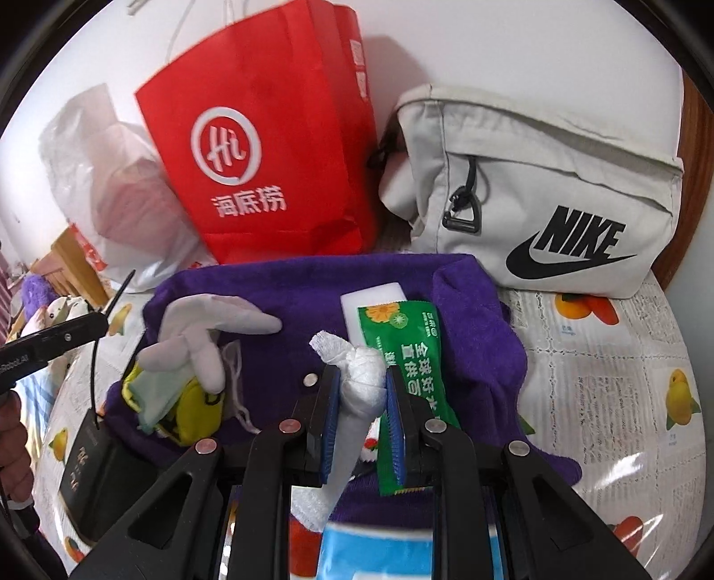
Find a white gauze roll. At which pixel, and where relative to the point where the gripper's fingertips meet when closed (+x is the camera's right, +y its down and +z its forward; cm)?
(362, 379), offset (-0.1, -0.4, -1.7)

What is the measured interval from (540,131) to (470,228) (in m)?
0.11

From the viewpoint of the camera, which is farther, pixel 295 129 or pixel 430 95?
pixel 295 129

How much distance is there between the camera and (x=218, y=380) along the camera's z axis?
0.17 metres

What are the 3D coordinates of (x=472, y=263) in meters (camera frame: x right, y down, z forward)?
(0.089, -0.032, 0.210)

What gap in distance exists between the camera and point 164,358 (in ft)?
0.52

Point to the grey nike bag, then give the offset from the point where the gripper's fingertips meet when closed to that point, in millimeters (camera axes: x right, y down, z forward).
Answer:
(558, 201), offset (153, -117, 36)

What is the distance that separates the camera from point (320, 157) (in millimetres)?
204

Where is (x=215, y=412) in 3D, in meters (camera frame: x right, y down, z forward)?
(-0.116, 0.086, 0.182)

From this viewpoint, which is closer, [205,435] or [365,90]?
[205,435]

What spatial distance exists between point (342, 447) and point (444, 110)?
0.23m

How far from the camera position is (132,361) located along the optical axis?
8.25 inches

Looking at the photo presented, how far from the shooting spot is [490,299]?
18.9cm

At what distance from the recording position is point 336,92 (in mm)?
169

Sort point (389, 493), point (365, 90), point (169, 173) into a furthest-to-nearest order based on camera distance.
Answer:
point (169, 173)
point (365, 90)
point (389, 493)

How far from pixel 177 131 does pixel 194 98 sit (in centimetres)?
4.6

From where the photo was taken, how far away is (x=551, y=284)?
0.21 meters

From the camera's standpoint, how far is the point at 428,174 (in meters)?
0.21

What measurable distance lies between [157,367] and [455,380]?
203 mm
